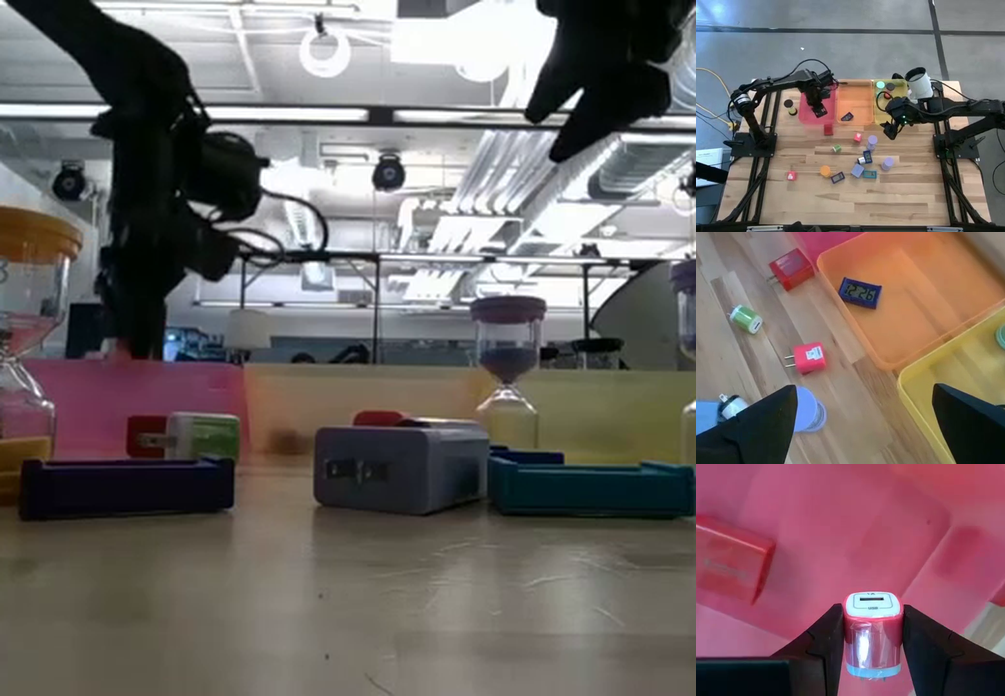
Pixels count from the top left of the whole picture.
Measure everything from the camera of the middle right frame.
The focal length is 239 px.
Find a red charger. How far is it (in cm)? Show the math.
Position in the image: (791, 269)
Edge pixels: (776, 278), (808, 260)
Size in pixels = sqrt((808 - 776)^2 + (278 - 260)^2) = 37 px
Physical size: about 5.8 cm
Distance from the camera = focal length * physical size / size in pixels = 239 * 5.8 / 37 = 37.5 cm
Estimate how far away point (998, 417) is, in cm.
7.2
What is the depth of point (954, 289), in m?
0.376
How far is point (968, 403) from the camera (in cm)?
8.4
